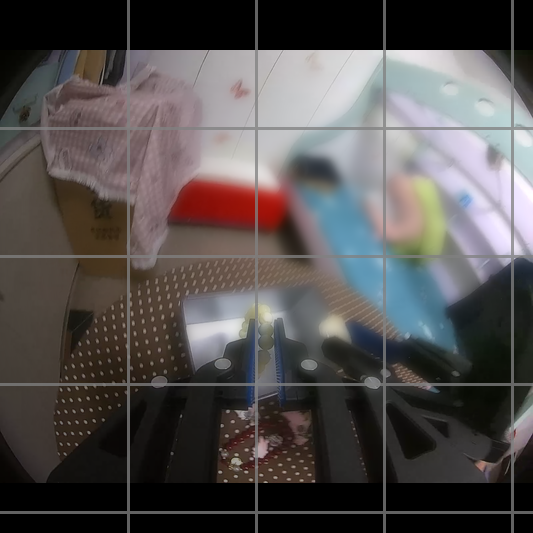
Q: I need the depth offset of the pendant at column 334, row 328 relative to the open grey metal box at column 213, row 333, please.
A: I'd say -7.4 centimeters.
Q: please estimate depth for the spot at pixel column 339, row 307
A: Its depth is about 31.7 centimeters.
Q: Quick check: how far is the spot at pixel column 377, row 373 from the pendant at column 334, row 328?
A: They're about 5.0 centimeters apart.
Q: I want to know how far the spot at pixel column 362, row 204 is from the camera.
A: Its depth is about 144.1 centimeters.
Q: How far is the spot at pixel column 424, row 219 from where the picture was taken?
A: It's roughly 108.6 centimeters from the lens.
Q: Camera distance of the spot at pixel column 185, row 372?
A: The spot at pixel column 185, row 372 sits about 18.1 centimeters away.
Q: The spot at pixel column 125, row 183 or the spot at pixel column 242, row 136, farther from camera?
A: The spot at pixel column 242, row 136 is further.
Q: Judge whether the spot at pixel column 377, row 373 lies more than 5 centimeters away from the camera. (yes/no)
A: yes
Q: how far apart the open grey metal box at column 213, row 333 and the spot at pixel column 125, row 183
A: About 54.9 centimeters, straight-line.
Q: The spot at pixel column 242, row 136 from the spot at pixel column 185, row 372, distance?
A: Best guess: 140.2 centimeters.
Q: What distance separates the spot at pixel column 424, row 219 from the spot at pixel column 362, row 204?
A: About 52.2 centimeters, straight-line.
